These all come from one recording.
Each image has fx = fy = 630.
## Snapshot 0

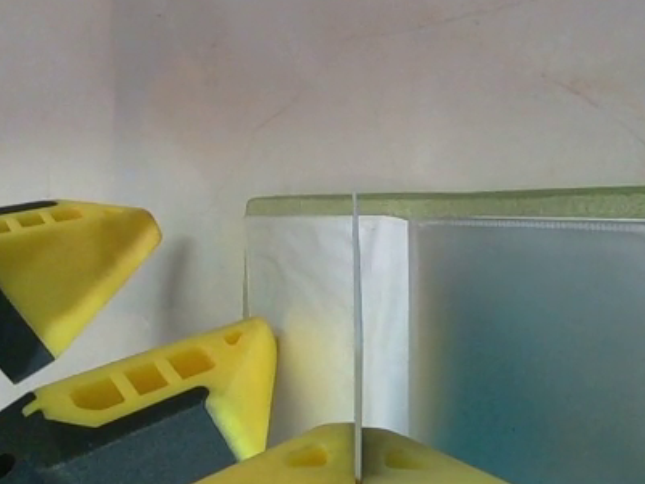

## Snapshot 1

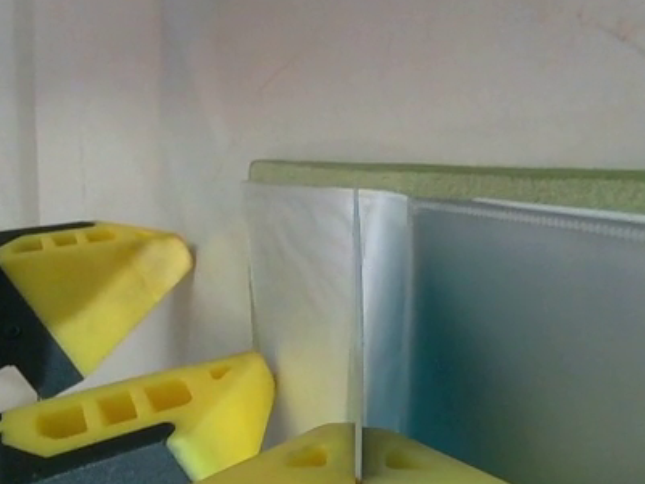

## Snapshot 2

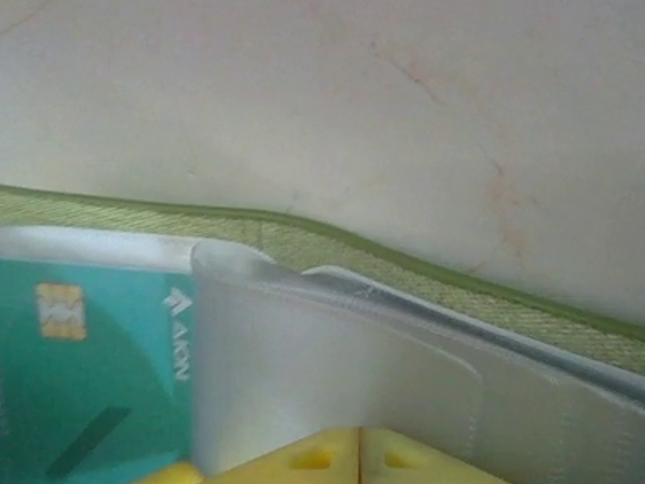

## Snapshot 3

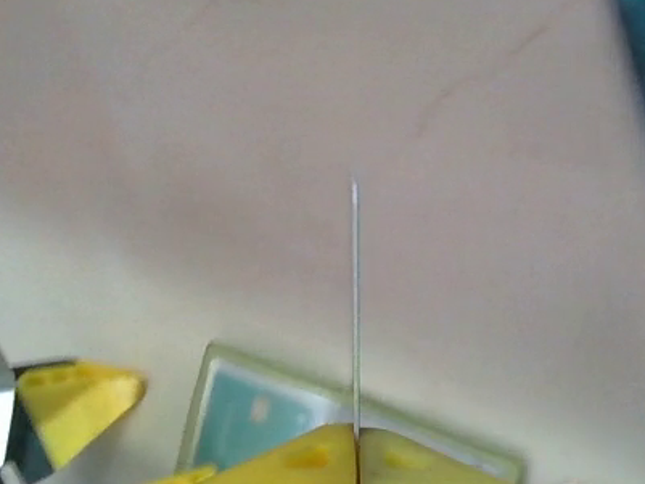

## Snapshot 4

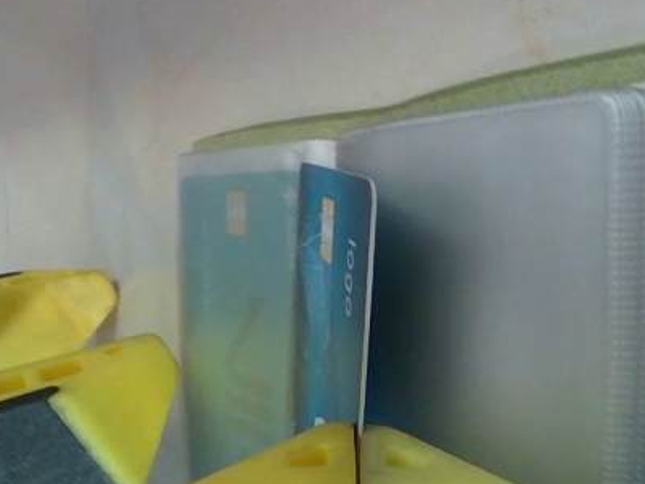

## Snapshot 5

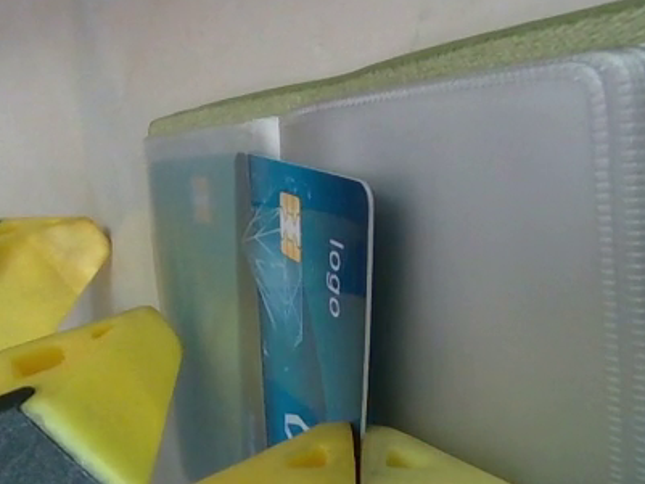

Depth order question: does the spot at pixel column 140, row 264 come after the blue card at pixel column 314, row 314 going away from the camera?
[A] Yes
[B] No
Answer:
A
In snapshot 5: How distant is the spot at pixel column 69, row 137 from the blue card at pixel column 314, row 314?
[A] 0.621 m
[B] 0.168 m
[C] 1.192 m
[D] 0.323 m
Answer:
B
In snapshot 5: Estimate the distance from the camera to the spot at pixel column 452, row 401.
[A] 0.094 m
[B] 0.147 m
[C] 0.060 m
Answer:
A
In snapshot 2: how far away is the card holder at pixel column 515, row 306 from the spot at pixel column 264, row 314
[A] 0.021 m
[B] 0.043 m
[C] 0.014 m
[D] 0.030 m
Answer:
B
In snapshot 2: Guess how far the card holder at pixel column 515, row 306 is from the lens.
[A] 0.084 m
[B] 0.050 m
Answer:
A
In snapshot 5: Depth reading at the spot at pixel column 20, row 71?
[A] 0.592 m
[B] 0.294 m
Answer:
B
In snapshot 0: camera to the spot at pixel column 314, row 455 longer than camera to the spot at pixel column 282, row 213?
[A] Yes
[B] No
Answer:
B
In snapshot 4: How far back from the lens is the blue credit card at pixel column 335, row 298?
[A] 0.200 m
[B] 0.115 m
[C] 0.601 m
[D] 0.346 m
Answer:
B
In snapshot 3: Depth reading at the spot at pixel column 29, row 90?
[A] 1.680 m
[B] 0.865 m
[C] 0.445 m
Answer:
C
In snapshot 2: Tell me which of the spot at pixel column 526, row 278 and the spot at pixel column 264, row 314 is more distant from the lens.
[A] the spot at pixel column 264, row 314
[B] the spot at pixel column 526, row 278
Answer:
A
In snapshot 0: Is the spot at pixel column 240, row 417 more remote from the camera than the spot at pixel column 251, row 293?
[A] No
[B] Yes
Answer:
A
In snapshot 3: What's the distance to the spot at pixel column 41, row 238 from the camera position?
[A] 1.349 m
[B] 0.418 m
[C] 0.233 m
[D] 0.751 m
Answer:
B
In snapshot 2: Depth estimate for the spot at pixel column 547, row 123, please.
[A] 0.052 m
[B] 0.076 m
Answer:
B
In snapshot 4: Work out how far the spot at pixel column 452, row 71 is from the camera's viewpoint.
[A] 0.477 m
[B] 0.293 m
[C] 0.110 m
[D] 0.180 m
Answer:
C
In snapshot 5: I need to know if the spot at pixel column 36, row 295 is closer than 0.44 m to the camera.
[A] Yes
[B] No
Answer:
A
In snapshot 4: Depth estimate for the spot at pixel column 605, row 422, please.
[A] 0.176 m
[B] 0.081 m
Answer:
B
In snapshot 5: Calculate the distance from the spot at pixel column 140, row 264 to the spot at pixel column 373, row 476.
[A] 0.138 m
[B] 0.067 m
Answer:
A
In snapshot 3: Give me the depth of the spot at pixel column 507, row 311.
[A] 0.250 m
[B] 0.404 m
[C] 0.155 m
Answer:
A
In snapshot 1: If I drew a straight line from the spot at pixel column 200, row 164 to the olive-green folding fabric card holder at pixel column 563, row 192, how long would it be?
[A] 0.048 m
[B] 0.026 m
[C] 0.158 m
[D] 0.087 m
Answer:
C
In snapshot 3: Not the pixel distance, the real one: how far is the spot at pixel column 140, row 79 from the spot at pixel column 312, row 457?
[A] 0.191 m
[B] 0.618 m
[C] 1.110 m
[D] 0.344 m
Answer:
D
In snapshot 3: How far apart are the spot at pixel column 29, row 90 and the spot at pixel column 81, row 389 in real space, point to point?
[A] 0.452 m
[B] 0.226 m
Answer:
B
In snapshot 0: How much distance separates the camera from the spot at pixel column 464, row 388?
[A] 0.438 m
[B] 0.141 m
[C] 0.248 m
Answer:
B
